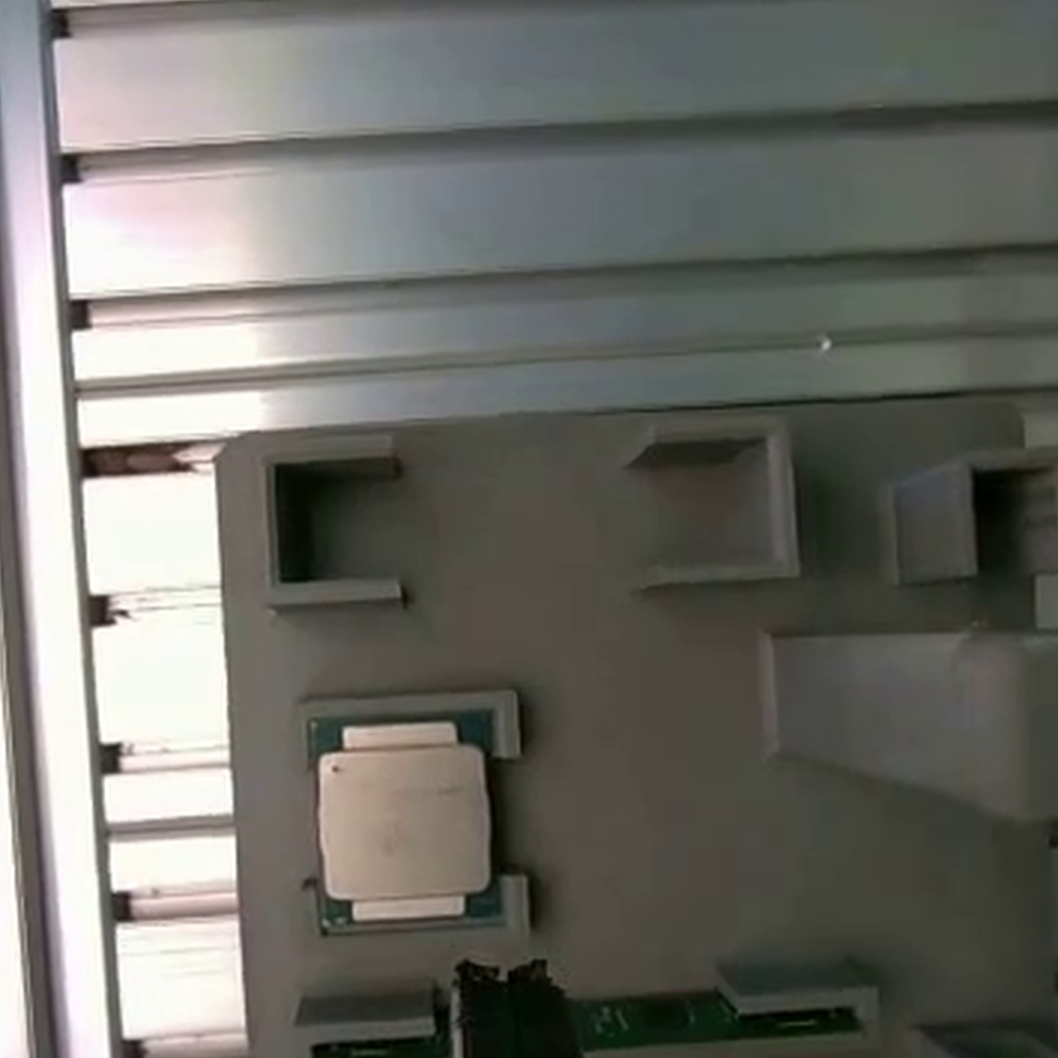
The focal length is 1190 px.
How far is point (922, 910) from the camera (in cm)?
31.6
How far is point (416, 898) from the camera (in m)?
0.297
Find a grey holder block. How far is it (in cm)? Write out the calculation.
Pixel: (1032, 727)
Opposite edges: (963, 635), (968, 802)
Apparent size = sqrt((968 - 963)**2 + (802 - 635)**2) = 167 px
Actual size ~ 2.7 cm
Depth = focal length * actual size / apparent size = 1190 * 2.7 / 167 = 19.2 cm
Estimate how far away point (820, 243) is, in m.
0.321
